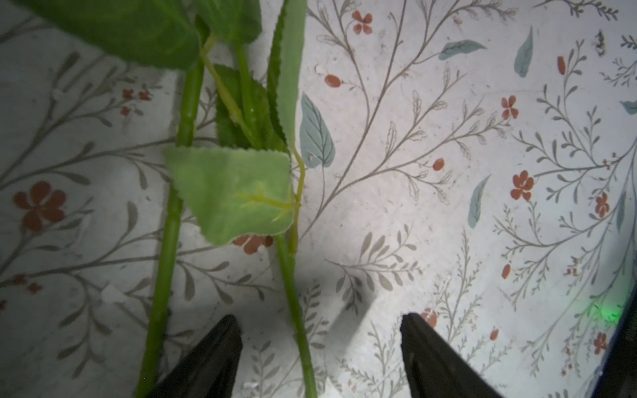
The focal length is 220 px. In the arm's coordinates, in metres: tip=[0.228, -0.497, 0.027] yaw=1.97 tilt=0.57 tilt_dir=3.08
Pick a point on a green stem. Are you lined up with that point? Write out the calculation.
Green stem: pixel (296, 310)
Where the gripper would land: (312, 312)
Gap right in the picture ≈ -0.008 m
Gap up in the picture ≈ 0.002 m
Picture right, in the arm's axes = (cos(yaw), sin(yaw)) = (cos(1.97), sin(1.97)) = (-0.389, 0.921)
Picture up, in the arm's axes = (-sin(yaw), cos(yaw)) = (-0.921, -0.389)
Move = gap right × picture right + gap up × picture up = -0.008 × (-0.389, 0.921) + 0.002 × (-0.921, -0.389) = (0.001, -0.008) m
New position = tip + move = (0.228, -0.497) + (0.001, -0.008) = (0.229, -0.505) m
Distance to move = √(0.001² + (-0.008)²) = 0.008 m
Lined up (within 0.02 m)? 0.008 < 0.02, so yes
